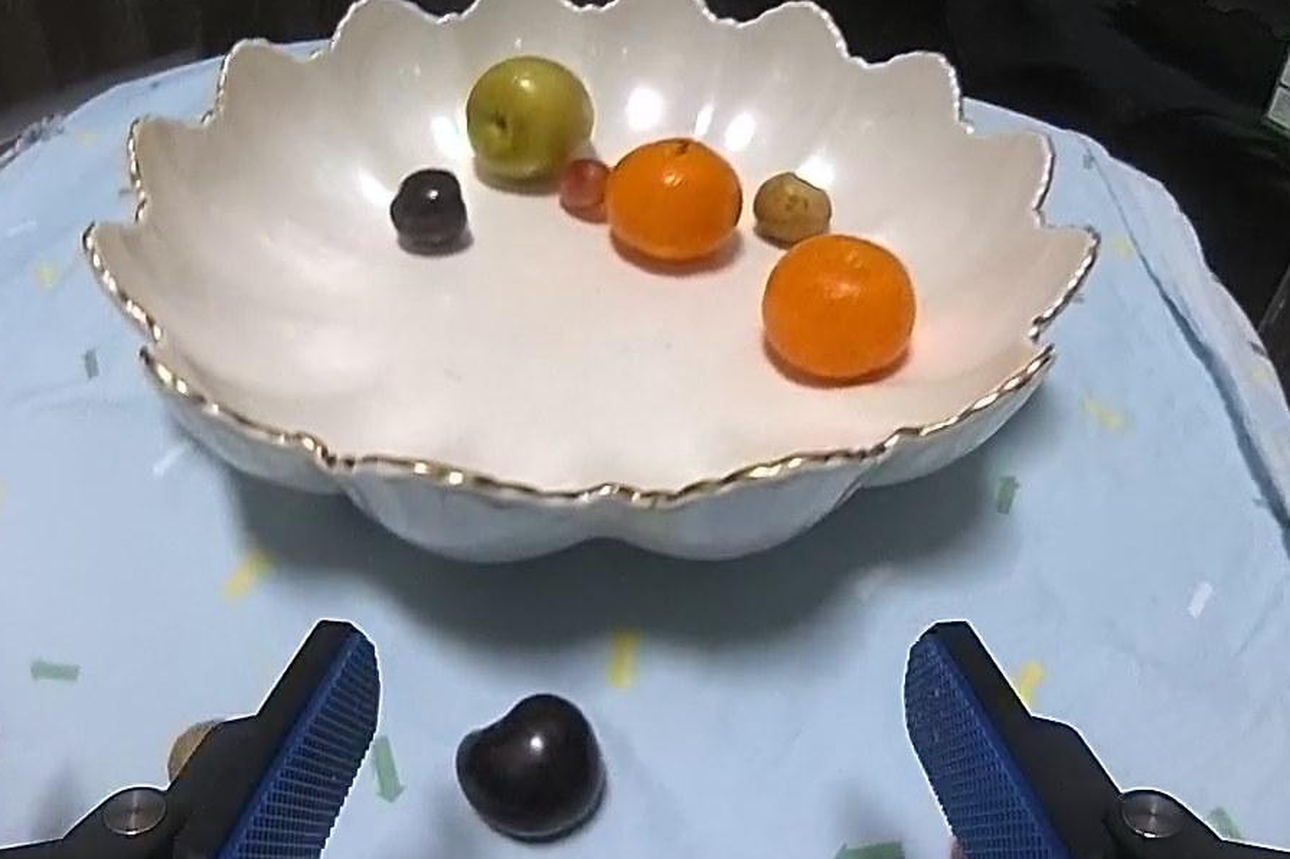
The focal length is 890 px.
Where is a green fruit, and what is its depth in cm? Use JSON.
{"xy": [528, 108], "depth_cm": 30.6}
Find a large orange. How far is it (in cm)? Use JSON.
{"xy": [841, 297], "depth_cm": 23.9}
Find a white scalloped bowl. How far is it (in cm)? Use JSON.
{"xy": [521, 394], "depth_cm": 24.8}
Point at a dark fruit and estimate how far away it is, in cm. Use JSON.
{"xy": [528, 771], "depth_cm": 15.2}
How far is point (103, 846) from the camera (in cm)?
6.3
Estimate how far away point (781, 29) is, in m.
0.334
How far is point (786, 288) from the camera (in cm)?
24.9
